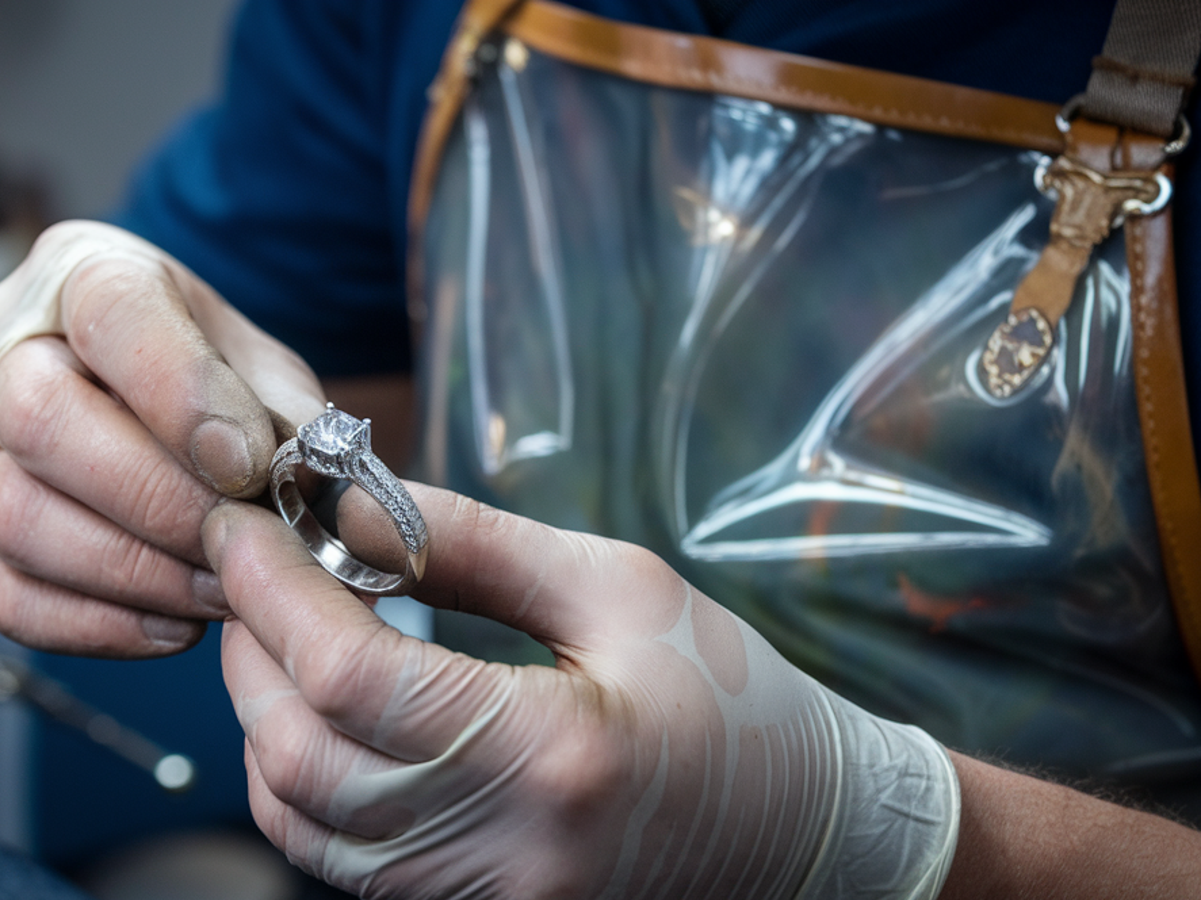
Q: How long is the silver ring at pixel 364,471 physically?
A: 31 mm, roughly.
Q: Tell me the distance from the viewpoint to the silver ring at pixel 364,471.
A: 309 mm.
